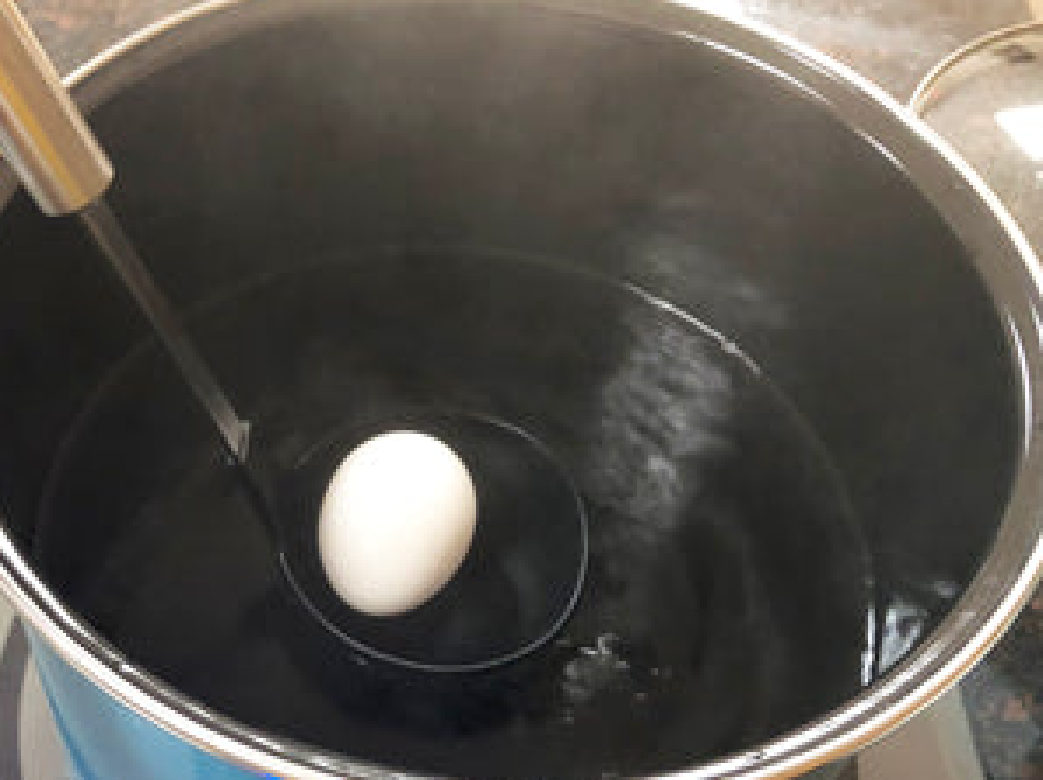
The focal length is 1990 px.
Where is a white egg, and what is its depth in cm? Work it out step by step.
Pixel: (397, 522)
Opposite edges: (362, 610), (425, 435)
Span in the image = √((425 - 362)² + (610 - 435)²) = 186 px
Real span ≈ 5.5 cm
Distance from the camera = focal length · real span / span in the image = 1990 · 5.5 / 186 = 58.8 cm
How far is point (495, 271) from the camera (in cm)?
65.8
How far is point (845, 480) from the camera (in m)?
0.611
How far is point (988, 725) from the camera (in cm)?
57.4
